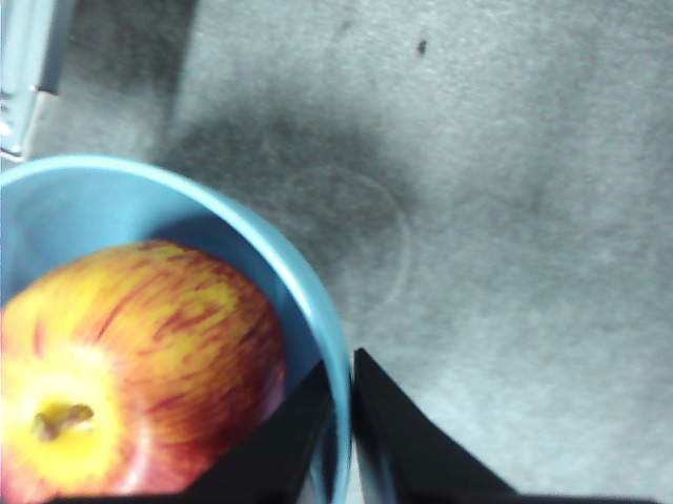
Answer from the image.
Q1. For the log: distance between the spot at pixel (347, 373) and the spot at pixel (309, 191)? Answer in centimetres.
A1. 6.8

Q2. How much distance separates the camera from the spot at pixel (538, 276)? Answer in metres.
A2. 0.139

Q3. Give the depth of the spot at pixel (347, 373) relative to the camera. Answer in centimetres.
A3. 10.2

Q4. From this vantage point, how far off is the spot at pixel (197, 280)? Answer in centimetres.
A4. 11.3

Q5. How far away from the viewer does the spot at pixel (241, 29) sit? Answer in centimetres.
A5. 14.9

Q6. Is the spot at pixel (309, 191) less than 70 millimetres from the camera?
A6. no

